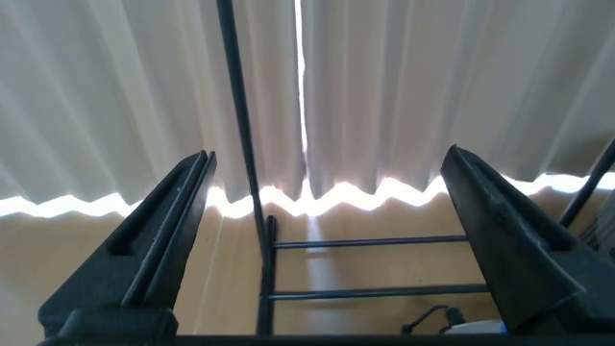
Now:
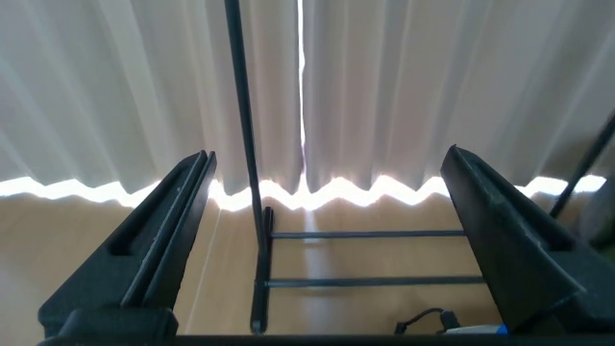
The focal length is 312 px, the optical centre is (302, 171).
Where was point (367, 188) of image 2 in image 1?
[372, 192]
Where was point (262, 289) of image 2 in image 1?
[267, 303]
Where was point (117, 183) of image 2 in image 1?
[116, 194]
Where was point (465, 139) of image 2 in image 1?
[470, 139]
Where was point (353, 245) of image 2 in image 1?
[359, 253]
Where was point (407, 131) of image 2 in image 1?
[412, 133]
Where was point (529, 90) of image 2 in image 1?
[539, 88]
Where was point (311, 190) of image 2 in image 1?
[315, 196]
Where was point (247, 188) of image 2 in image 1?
[248, 194]
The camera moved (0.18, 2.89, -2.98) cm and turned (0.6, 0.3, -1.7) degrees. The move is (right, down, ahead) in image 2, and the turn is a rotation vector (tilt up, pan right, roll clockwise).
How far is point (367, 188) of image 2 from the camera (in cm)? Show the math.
In image 1: (372, 192)
Lens distortion: small
With the camera's turn undone = (372, 192) rotated by (-0.6, -0.3, 1.7) degrees = (370, 197)
Parallax in y = 197 − 188 = 9 px, too small to triangulate
Estimated depth ≈ 106.1 cm
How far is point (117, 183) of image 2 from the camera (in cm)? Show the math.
In image 1: (116, 194)
Lens distortion: small
With the camera's turn undone = (116, 194) rotated by (-0.6, -0.3, 1.7) degrees = (113, 192)
Parallax in y = 192 − 183 = 9 px, too small to triangulate
Estimated depth ≈ 109.0 cm
